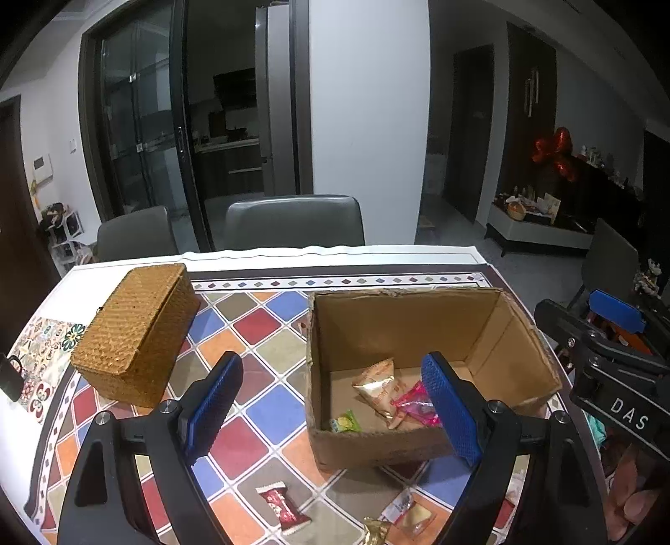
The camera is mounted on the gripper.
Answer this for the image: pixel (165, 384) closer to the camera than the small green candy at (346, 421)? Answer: no
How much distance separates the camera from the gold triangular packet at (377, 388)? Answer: 28.7 centimeters
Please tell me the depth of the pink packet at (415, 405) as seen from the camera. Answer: 27.4 centimeters
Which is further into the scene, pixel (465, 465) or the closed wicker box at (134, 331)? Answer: the closed wicker box at (134, 331)
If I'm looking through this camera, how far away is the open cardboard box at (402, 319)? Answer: 28.3 centimeters
